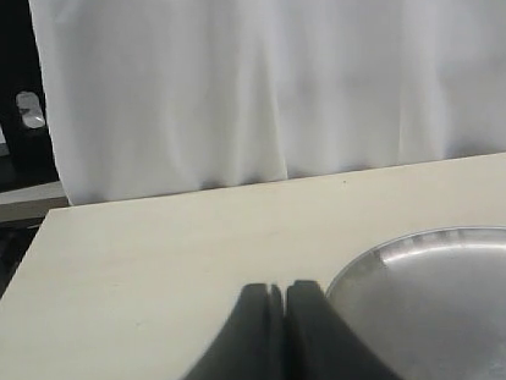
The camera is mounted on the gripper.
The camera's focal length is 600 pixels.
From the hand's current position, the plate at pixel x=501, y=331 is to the right.
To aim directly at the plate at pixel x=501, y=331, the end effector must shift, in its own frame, down.
